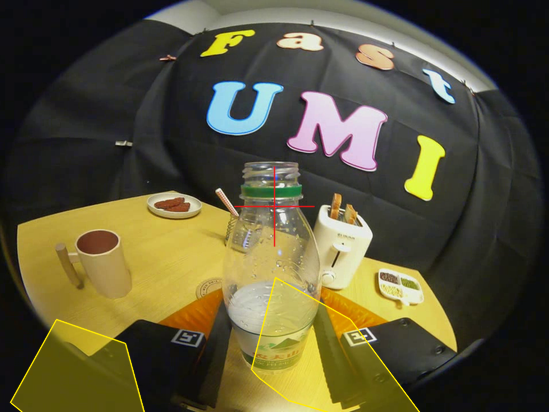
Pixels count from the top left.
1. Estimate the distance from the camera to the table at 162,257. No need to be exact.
Maybe 0.35 m.
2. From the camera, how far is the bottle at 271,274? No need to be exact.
Roughly 0.09 m.
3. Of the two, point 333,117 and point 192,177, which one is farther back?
The more distant is point 192,177.
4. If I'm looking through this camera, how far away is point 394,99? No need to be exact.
Looks like 0.55 m.
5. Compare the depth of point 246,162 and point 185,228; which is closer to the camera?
Point 185,228 is nearer the lens.
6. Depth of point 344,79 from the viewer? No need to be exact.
It's roughly 0.58 m from the lens.
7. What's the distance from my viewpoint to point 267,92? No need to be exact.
Close to 0.66 m.
